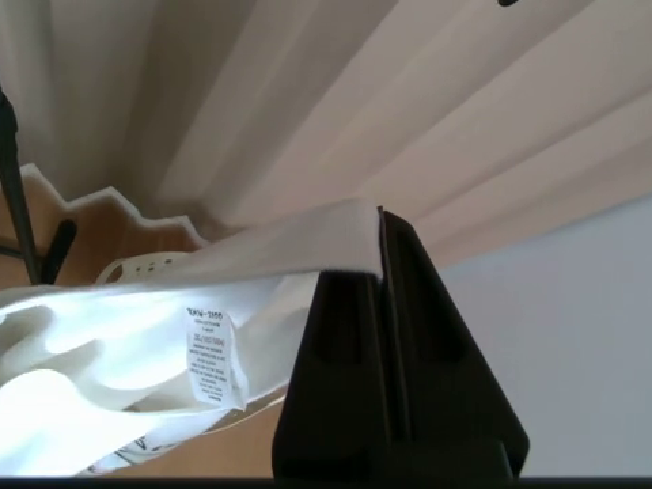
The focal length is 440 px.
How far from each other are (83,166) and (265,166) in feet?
1.48

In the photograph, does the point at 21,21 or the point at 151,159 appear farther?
the point at 151,159

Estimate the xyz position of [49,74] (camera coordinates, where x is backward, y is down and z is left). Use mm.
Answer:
(-751, -290, 469)

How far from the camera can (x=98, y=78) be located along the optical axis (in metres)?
0.76

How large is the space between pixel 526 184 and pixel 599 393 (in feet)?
1.36

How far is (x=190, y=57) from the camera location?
0.68 metres

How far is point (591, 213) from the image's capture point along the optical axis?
0.88 meters

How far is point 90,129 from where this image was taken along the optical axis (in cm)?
90.6

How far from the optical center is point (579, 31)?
52.6 centimetres

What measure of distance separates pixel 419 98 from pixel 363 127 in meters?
0.12

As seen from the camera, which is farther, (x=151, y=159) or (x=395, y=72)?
(x=151, y=159)

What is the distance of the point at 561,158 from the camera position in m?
0.74

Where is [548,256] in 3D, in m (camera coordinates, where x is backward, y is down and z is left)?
(-0.952, 0.026, -0.493)

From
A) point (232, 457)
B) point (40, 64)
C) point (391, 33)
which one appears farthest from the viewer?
point (232, 457)

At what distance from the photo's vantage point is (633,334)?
30.31 inches

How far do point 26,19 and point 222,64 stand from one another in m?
0.29

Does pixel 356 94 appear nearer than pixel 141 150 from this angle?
Yes

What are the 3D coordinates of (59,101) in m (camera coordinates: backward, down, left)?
(-0.814, -0.264, 0.490)

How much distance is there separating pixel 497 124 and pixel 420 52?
191 mm

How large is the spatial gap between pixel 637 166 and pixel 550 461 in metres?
0.58

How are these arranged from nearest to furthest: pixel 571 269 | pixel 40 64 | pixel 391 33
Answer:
pixel 391 33 < pixel 40 64 < pixel 571 269

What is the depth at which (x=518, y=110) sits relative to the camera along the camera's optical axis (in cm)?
66.0

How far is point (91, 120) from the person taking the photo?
87.5cm
